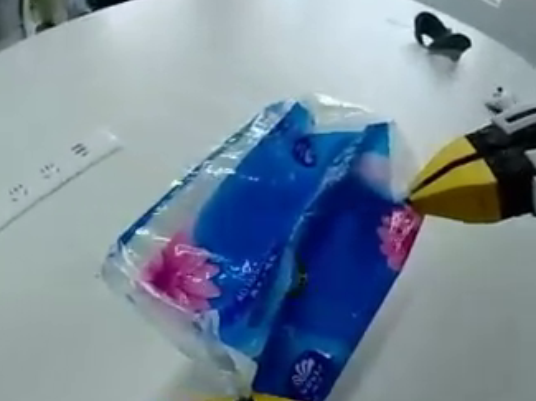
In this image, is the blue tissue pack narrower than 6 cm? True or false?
false
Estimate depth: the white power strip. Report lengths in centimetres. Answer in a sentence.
As far as I can tell, the white power strip is 29.7 cm from the camera.
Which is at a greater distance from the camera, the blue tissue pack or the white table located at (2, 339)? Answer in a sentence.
In this photo, of the blue tissue pack and the white table, the more distant one is the white table.
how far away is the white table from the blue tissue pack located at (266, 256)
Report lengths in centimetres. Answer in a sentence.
As the crow flies, the blue tissue pack to the white table is 21.9 cm.
